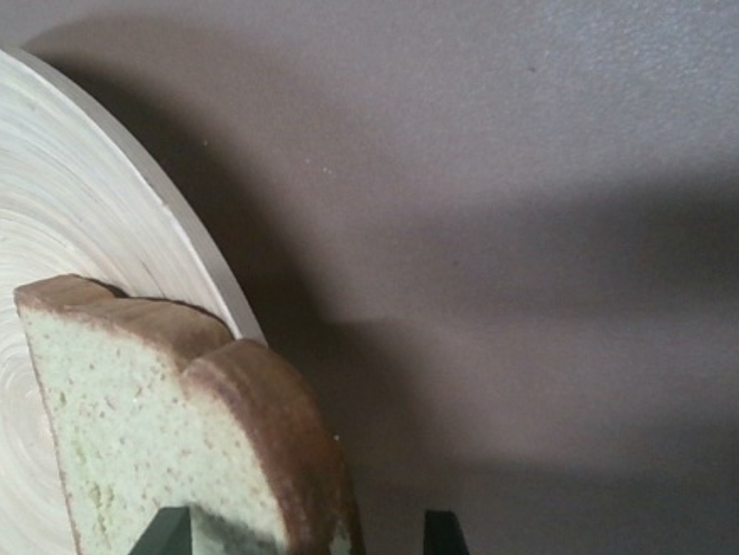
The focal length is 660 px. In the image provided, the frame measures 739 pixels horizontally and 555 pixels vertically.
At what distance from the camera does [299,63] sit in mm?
184

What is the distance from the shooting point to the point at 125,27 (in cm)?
21.3

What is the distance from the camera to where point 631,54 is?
5.70 inches

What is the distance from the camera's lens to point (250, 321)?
0.161m

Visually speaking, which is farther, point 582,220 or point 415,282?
point 415,282

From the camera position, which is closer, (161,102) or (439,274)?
(439,274)

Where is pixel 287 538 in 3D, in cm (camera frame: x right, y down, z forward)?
(-1.6, 5.2, 12.7)

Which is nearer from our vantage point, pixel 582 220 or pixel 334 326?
pixel 582 220

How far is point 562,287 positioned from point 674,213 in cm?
3.0

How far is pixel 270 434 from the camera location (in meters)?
0.128

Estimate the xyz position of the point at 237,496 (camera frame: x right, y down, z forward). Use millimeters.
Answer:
(-28, 47, 136)

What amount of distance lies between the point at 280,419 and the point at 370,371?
6.5 centimetres

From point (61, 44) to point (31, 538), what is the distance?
0.687ft

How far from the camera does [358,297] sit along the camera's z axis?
190mm

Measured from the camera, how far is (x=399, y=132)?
17.4 centimetres

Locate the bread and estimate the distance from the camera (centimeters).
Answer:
(145,407), 15.8 centimeters

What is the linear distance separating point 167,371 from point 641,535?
0.124 meters

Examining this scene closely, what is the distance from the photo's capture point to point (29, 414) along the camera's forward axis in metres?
0.265
